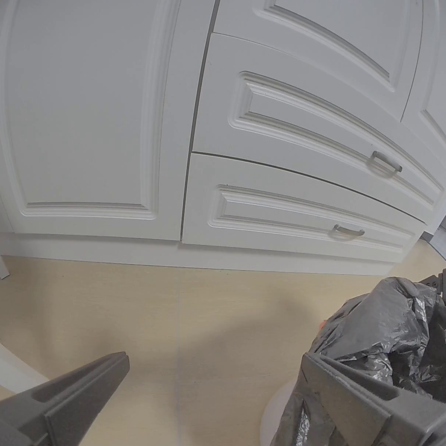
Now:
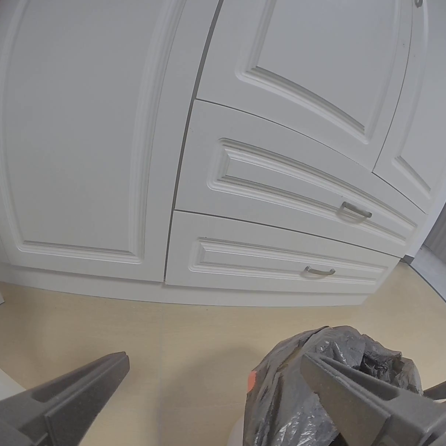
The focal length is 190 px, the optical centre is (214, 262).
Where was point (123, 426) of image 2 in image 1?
[137, 404]
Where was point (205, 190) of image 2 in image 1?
[226, 129]
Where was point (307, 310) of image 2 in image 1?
[333, 277]
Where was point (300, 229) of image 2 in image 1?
[330, 179]
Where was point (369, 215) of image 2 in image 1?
[400, 169]
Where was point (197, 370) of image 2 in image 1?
[220, 338]
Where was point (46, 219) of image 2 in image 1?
[50, 175]
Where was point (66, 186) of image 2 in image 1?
[71, 134]
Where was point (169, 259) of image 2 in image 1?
[186, 213]
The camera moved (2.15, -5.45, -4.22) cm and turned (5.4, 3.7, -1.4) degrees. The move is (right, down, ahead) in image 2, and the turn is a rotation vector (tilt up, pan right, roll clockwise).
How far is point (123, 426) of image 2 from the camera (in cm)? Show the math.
In image 1: (137, 404)
Lens distortion: too large to triangulate
Depth ≈ 24.2 cm
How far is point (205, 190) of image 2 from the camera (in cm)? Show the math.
In image 1: (226, 129)
Lens distortion: too large to triangulate
Depth ≈ 31.5 cm
